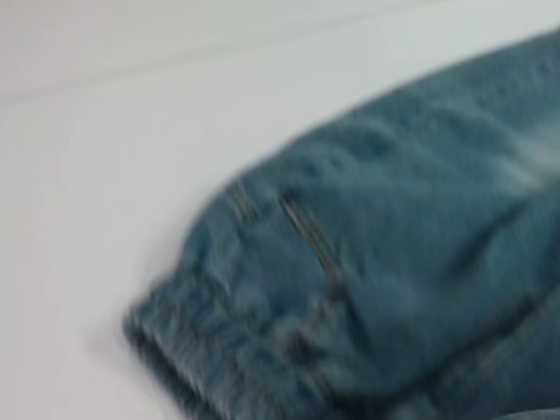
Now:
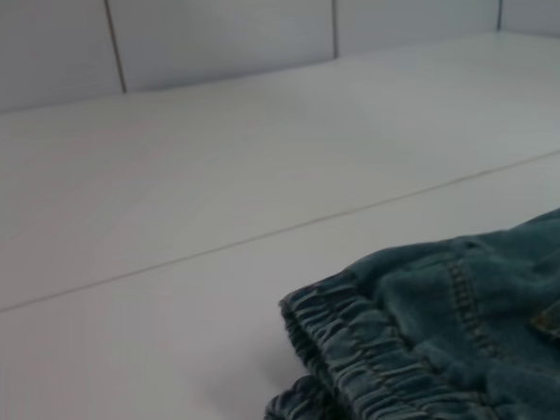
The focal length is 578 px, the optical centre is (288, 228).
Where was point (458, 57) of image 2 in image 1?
out of view
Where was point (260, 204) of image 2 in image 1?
[126, 47]
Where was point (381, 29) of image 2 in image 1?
out of view
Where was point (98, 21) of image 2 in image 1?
out of view
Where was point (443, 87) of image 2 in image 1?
out of view
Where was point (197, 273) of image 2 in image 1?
[53, 136]
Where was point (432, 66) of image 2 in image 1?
out of view
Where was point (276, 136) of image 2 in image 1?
out of view
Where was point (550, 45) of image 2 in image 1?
out of view
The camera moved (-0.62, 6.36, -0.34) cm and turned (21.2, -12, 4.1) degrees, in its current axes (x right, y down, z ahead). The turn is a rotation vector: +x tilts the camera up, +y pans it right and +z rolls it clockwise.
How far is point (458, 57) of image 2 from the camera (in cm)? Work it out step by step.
Match in image 1: out of view, so can't triangulate
Depth by eye ≈ 102.6 cm
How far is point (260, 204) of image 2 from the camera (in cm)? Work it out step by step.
Match in image 1: (126, 47)
Lens distortion: small
Without the rotation = (126, 47) rotated by (-21.2, 12, -4.1) degrees = (252, 276)
Shift in y = 276 − 204 = 72 px
Pixels from centre = 276 − 228 = 48 px
Depth = (focal length × move down − pixels from centre × move ahead) / shift = (578 × 6.36 − 48 × (-0.34)) / 72 = (3676.08 − (-16.32)) / 72 = 3692.4 / 72 = 51.3 cm
